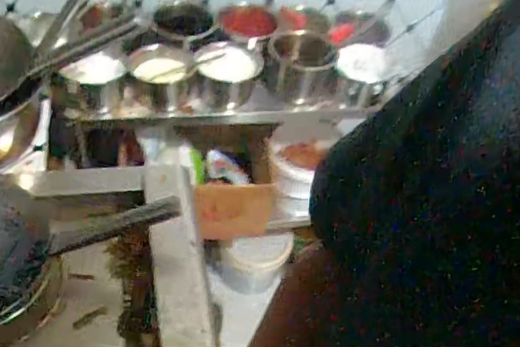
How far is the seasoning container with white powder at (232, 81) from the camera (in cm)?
101.9
